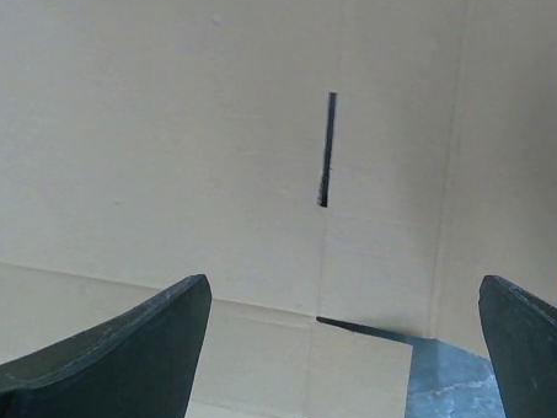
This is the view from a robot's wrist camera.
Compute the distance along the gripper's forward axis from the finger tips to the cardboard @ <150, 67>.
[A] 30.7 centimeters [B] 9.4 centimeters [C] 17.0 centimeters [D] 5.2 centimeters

C

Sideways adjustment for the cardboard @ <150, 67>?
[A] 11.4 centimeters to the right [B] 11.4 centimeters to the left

B

